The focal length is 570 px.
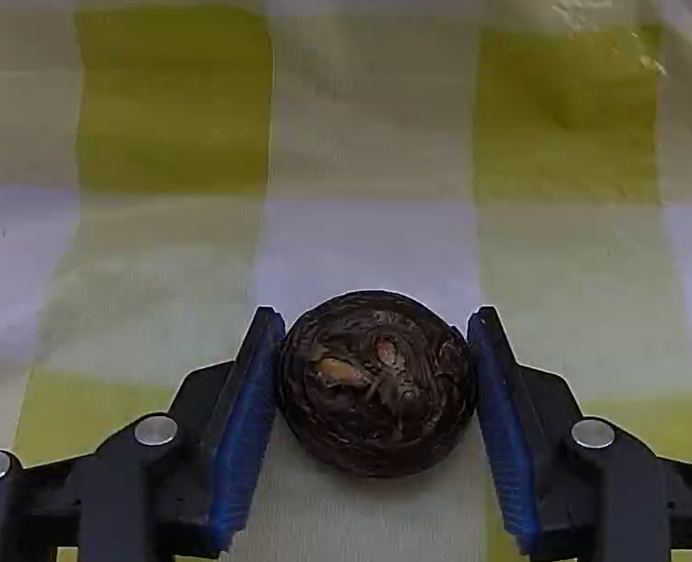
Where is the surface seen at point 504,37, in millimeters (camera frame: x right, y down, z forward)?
(41, -62, 132)

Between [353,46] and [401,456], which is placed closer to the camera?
[401,456]

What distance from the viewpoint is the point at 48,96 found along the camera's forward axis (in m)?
0.143

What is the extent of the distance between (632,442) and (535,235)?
0.077 metres

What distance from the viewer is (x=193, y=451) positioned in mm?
82

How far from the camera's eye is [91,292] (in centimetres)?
14.1

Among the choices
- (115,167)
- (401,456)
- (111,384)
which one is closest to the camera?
(401,456)

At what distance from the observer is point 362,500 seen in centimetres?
11.6

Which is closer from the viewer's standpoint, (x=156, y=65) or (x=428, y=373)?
(x=428, y=373)

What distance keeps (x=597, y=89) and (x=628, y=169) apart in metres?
0.026

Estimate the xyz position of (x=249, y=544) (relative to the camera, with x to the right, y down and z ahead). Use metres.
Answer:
(-0.021, 0.057, 0.112)

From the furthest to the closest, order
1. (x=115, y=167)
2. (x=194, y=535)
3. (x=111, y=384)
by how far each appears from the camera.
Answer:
(x=115, y=167), (x=111, y=384), (x=194, y=535)

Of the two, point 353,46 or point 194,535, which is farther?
point 353,46

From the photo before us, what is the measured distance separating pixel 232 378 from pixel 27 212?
0.098 m

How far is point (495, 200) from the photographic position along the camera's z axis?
0.486ft

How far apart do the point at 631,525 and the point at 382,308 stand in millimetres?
66

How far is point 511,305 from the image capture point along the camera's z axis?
0.135 m

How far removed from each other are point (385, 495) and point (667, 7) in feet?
0.465

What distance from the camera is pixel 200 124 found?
150 mm

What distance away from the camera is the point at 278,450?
12.2 cm

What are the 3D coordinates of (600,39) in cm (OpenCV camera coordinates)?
(6.7, -6.2, 12.9)

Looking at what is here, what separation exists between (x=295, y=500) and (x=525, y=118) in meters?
0.115

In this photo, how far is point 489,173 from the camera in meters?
0.150
